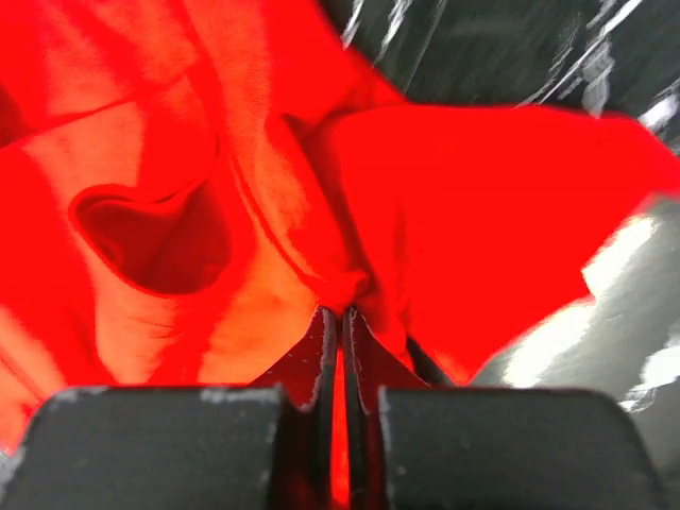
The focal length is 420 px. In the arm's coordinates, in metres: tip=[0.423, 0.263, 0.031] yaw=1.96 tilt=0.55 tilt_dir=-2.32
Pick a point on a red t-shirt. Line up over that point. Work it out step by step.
Red t-shirt: pixel (424, 213)
Spot straight below the gripper: (341, 309)
Error right in the picture ≈ 0.027 m
Error up in the picture ≈ 0.037 m
Picture right, in the arm's axes = (cos(yaw), sin(yaw)) = (cos(1.96), sin(1.96)) = (-0.379, 0.925)
Picture up, in the arm's axes = (-sin(yaw), cos(yaw)) = (-0.925, -0.379)
Move = error right × picture right + error up × picture up = 0.027 × (-0.379, 0.925) + 0.037 × (-0.925, -0.379) = (-0.044, 0.011) m
Target = tip + move = (0.423, 0.263) + (-0.044, 0.011) = (0.379, 0.274) m
Distance to move = √((-0.044)² + 0.011²) = 0.045 m
Lined up to begin with (within 0.02 m)? 0.045 ≥ 0.02, so no
